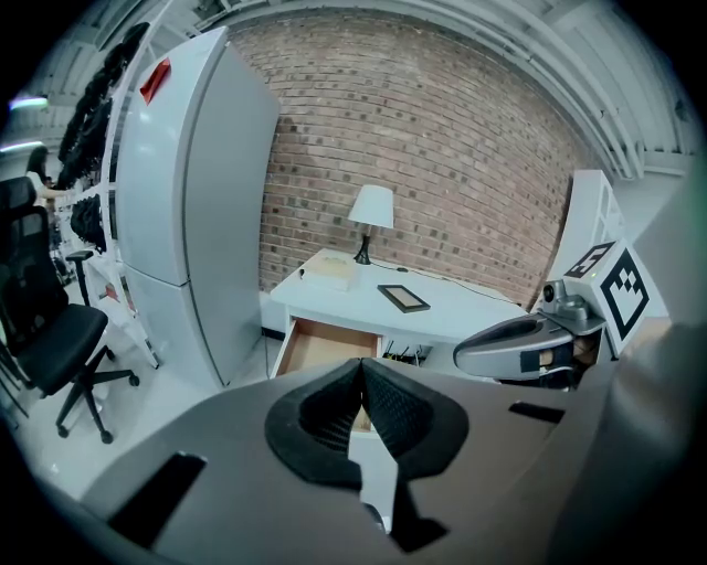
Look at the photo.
Prompt: How far does the camera sit from pixel (322, 294) in centimeters? Leave out the unit.
Response: 46.0

Prompt: As seen in the photo, which lies farther from the camera: pixel (298, 221) or the drawer at (320, 344)?
Response: pixel (298, 221)

Prompt: depth from camera for pixel (285, 342)
Report lengths in centimeters. Leave out the unit.
Response: 45.9

Prompt: Judge whether pixel (471, 332) lies more than 100 cm away from the camera. (yes/no)
Response: No.

Prompt: Does pixel (423, 268) sit beyond the 50 cm mark from the camera? (yes/no)
Response: Yes.

